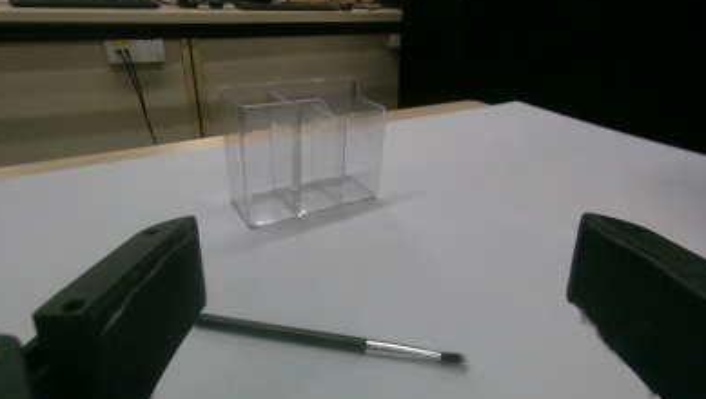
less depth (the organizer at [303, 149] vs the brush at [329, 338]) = The brush
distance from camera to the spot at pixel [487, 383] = 20.5 cm
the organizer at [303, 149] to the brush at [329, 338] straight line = 14.7 cm
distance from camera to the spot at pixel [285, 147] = 29.9 cm
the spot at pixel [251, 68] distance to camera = 155.1 cm
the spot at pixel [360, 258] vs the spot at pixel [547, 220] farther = The spot at pixel [547, 220]
